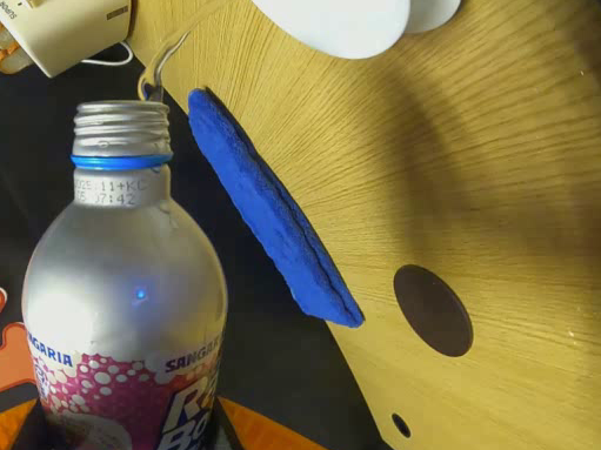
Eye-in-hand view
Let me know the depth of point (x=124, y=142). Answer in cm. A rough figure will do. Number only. 8
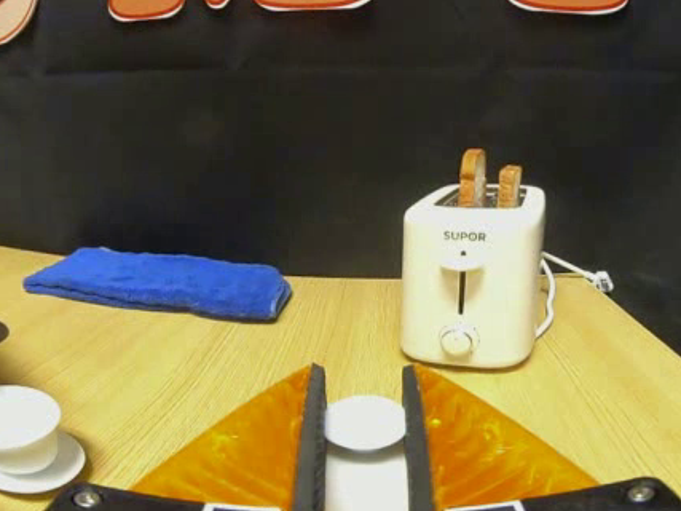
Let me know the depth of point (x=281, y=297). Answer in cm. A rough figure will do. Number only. 62
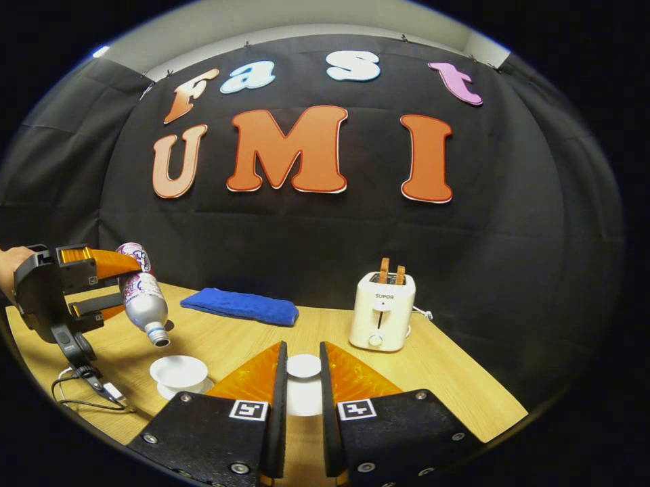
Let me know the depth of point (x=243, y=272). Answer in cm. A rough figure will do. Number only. 65
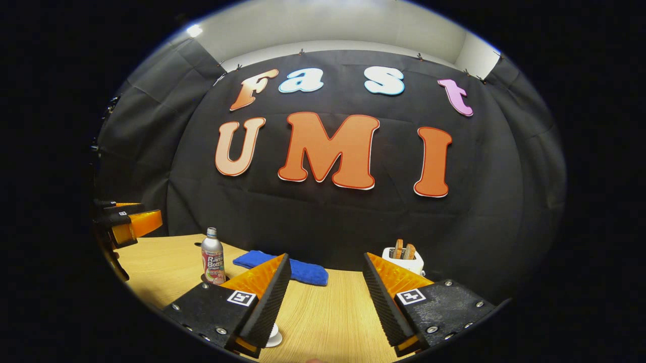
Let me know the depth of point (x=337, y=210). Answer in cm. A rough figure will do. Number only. 57
